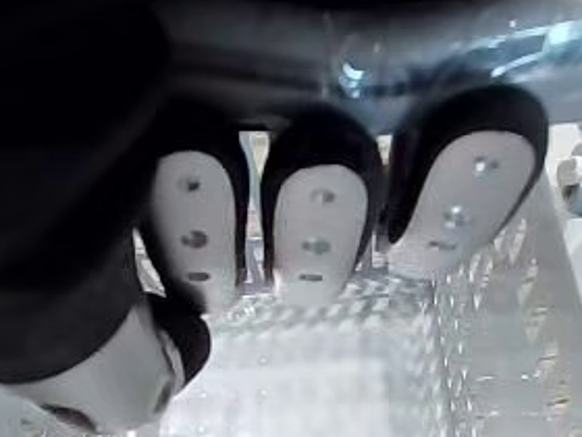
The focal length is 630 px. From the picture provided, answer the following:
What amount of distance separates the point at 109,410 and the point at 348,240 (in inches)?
1.76

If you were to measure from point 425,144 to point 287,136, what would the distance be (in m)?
0.016

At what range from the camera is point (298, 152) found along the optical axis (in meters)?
0.078

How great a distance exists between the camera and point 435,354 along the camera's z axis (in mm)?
389

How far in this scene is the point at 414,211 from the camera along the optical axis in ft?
0.288

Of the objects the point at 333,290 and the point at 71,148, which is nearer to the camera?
the point at 71,148

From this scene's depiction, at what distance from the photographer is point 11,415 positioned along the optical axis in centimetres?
27.8

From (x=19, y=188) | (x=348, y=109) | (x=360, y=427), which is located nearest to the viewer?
(x=19, y=188)

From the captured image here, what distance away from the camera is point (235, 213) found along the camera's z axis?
0.280 ft

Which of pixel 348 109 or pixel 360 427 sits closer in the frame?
pixel 348 109

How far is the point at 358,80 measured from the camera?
7.7 centimetres

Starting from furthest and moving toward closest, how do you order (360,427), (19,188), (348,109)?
(360,427), (348,109), (19,188)

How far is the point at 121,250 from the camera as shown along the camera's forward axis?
7.4 centimetres

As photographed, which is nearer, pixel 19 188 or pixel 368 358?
pixel 19 188

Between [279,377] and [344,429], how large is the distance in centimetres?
5.5

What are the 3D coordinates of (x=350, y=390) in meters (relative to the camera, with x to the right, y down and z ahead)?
(0.037, 0.106, 0.386)

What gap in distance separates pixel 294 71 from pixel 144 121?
0.019 meters

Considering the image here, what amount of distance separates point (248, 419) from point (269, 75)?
1.118 ft

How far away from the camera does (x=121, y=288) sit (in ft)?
0.253

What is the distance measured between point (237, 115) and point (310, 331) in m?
0.350

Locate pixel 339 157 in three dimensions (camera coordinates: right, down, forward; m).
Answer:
(0.005, -0.007, 0.077)

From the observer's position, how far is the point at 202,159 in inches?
3.00

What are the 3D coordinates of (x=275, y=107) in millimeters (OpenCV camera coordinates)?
(-2, -13, 79)
